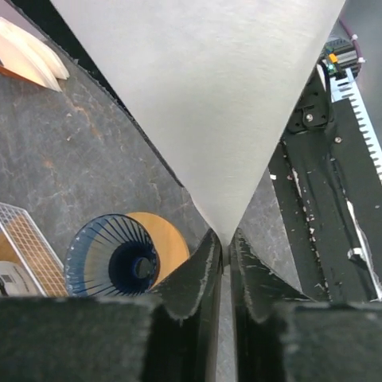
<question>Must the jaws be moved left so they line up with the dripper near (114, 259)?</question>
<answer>yes</answer>
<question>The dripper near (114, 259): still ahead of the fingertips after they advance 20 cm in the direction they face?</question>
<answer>no</answer>
